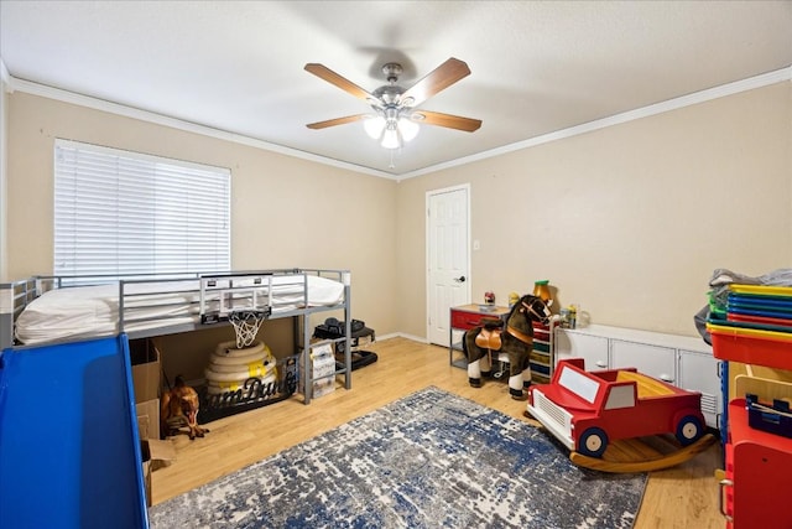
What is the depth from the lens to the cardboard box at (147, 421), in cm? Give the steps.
Opposite edges: (147, 400), (149, 439)
Physical size parallel to the image plane ≈ 24.9 cm
Size in the image = √((149 - 147)² + (439 - 400)²) = 39 px
Focal length ≈ 310 px
Depth = focal length · physical size / size in the image = 310 · 24.9 / 39 = 197.9 cm
